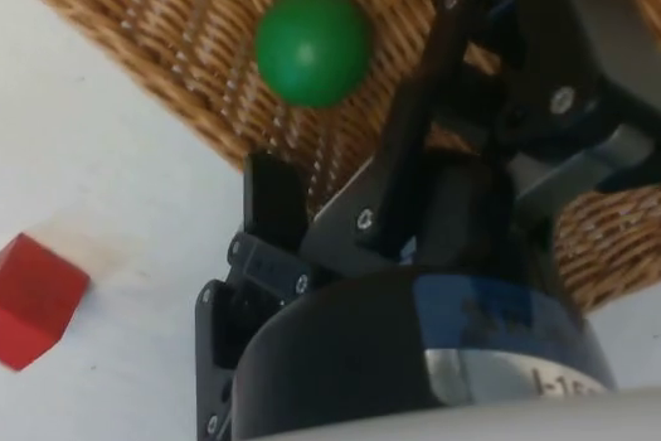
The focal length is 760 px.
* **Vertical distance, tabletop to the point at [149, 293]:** 0.0 cm
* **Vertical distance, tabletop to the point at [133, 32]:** 6.0 cm
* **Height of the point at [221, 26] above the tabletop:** 3.2 cm
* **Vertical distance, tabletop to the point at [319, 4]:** 4.1 cm
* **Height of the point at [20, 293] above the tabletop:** 3.6 cm
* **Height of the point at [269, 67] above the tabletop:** 5.2 cm
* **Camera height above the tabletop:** 28.2 cm
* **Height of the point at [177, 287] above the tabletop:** 0.0 cm
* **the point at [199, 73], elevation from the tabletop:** 5.4 cm
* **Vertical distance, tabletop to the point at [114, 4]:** 5.8 cm
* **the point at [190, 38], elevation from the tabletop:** 4.6 cm
